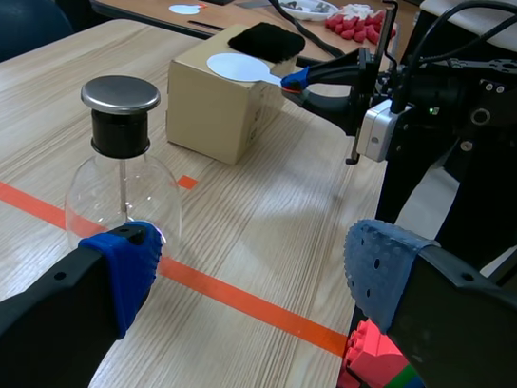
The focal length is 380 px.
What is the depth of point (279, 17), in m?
0.90
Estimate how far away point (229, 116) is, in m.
0.42
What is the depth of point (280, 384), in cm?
27.2
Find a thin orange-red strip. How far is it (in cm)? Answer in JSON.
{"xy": [211, 286], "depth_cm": 32.7}
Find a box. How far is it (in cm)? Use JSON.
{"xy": [217, 115], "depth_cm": 42.2}
